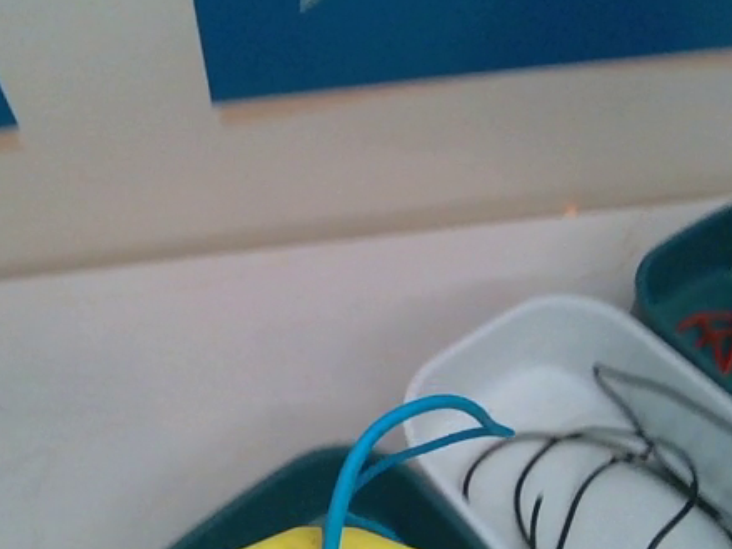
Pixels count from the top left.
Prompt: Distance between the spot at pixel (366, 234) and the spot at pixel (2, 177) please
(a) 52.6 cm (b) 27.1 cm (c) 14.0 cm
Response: (b)

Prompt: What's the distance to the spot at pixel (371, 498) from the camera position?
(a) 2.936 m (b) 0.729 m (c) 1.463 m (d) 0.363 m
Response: (d)

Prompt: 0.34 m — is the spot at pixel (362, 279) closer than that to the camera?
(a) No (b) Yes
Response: (a)

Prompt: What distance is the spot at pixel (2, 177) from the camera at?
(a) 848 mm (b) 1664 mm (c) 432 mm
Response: (c)

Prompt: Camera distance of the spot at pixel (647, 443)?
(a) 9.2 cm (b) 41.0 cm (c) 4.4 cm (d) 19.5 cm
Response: (b)

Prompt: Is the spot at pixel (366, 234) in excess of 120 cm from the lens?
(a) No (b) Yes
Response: (a)

